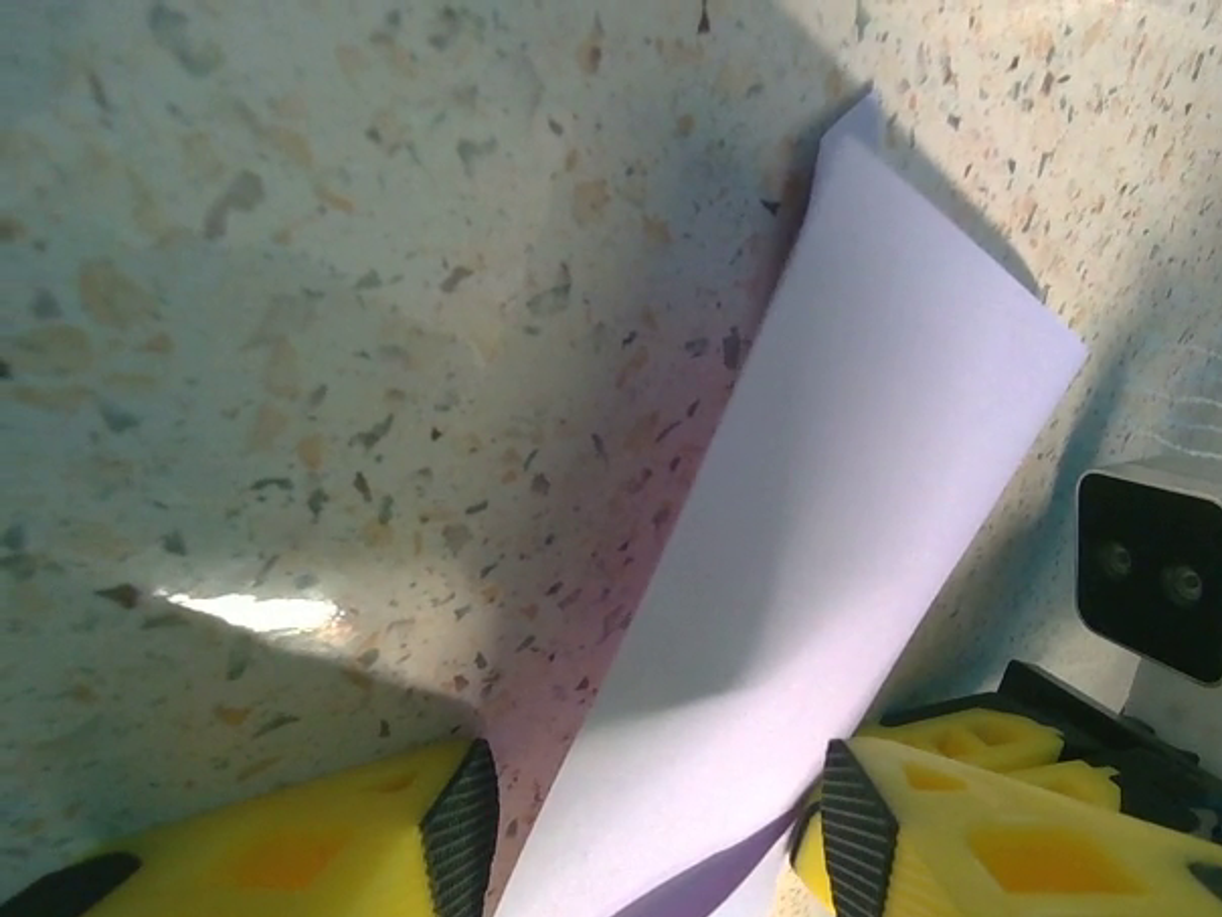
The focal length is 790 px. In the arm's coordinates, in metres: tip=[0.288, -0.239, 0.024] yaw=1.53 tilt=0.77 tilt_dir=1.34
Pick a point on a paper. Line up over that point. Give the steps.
Paper: pixel (905, 375)
Where the gripper would land: (579, 701)
Offset right in the image ~ 0.064 m
Offset up in the image ~ 0.026 m
Image right, in the arm's axes = (cos(yaw), sin(yaw)) = (cos(1.53), sin(1.53)) = (0.041, 0.999)
Image up, in the arm's axes = (-sin(yaw), cos(yaw)) = (-0.999, 0.041)
Move = offset right * image right + offset up * image up = 0.064 * (0.041, 0.999) + 0.026 * (-0.999, 0.041) = (-0.023, 0.065) m
Goal = tip + move = (0.288, -0.239) + (-0.023, 0.065) = (0.265, -0.174) m
Length of the move = sqrt((-0.023)**2 + 0.065**2) = 0.069 m
Lined up before moving (within 0.02 m)? 0.069 >= 0.02, so no
